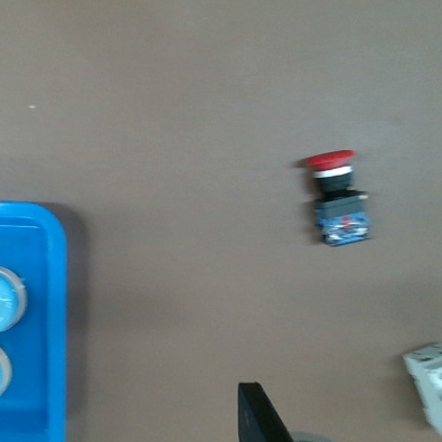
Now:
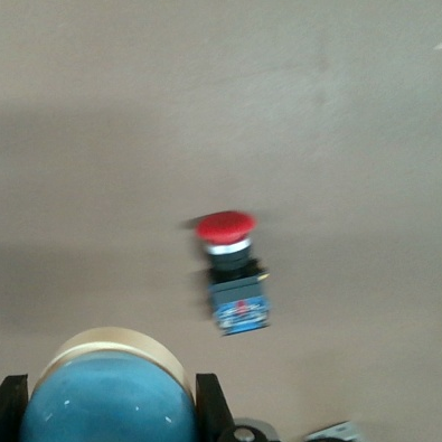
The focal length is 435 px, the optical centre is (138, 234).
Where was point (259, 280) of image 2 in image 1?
[360, 199]
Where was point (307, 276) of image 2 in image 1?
[397, 206]
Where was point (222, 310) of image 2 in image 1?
[330, 224]
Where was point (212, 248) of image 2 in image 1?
[320, 173]
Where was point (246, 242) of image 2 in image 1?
[349, 168]
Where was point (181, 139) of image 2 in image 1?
[292, 97]
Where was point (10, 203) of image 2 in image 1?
[160, 149]
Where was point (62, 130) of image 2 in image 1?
[201, 93]
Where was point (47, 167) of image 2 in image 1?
[189, 121]
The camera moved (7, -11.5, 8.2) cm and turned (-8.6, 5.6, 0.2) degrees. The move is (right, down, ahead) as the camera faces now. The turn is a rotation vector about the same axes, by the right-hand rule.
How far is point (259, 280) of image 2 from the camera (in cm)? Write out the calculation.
In image 1: (360, 199)
Lens distortion: small
With the camera's turn undone = (360, 199) rotated by (8.6, -5.6, -0.2) degrees = (313, 134)
Disparity in y = 134 - 280 = -146 px
Pixels from centre = 134 - 234 = -100 px
Depth = (focal length × move down - pixels from centre × move ahead) / disparity = (435 × (-11.5) - (-100) × 8.2) / (-146) = (-5002.5 - (-820)) / (-146) = -4182.5 / (-146) = 28.6 cm
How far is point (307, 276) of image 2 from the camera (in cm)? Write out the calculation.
In image 1: (397, 206)
Lens distortion: small
With the camera's turn undone = (397, 206) rotated by (8.6, -5.6, -0.2) degrees = (347, 142)
Disparity in y = 142 - 276 = -134 px
Pixels from centre = 142 - 234 = -92 px
Depth = (focal length × move down - pixels from centre × move ahead) / disparity = (435 × (-11.5) - (-92) × 8.2) / (-134) = (-5002.5 - (-754.4)) / (-134) = -4248.1 / (-134) = 31.7 cm
